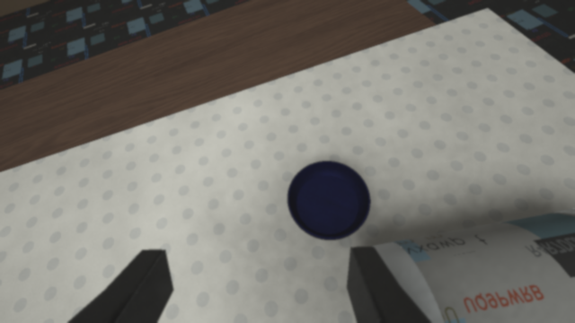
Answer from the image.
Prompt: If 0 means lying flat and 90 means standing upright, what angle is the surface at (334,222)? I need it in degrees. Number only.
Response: 0

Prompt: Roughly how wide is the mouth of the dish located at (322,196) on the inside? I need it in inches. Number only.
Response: 2.0

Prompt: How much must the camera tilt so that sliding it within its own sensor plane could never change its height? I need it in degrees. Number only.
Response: 28

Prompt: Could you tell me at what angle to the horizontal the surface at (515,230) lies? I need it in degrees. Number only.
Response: 54

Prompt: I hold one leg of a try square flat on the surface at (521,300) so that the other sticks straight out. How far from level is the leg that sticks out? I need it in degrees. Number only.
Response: 87

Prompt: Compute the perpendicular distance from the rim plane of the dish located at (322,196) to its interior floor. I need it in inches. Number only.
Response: 0.5

